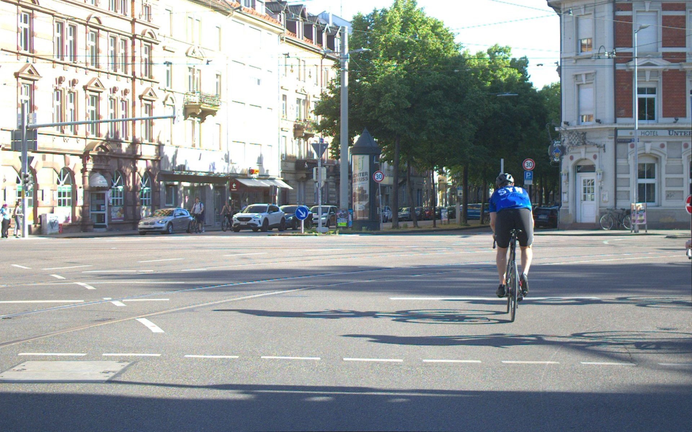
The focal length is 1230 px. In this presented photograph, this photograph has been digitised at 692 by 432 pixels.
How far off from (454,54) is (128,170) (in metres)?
20.2

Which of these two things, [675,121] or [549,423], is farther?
[675,121]

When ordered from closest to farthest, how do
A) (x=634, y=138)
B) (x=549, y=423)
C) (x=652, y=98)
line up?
(x=549, y=423) → (x=634, y=138) → (x=652, y=98)

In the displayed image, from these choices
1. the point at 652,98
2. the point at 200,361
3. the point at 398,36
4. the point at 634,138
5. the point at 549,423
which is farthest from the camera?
the point at 398,36

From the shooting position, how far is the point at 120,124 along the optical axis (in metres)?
71.0

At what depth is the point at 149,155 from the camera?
73530mm

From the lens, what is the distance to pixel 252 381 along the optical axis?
9.61 metres

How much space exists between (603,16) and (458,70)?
40.3 feet

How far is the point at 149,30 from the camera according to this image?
73663 mm

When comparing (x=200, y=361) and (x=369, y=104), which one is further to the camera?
(x=369, y=104)

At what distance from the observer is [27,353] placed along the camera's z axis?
1095 cm

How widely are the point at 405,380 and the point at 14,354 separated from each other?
140 inches

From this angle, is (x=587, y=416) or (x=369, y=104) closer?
(x=587, y=416)

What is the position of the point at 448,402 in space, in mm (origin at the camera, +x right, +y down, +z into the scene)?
(752, 1366, 8877)

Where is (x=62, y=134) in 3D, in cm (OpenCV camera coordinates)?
(-1457, -399, 6410)

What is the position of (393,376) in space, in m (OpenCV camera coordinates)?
(0.41, 1.33, 10.04)

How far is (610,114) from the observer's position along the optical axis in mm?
58007

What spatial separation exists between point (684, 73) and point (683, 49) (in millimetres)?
1129

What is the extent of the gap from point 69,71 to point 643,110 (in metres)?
29.5

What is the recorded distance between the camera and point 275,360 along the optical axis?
1076 centimetres

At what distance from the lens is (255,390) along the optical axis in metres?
9.16

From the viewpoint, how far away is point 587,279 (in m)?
20.7

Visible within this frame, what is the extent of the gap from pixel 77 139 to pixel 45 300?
1998 inches
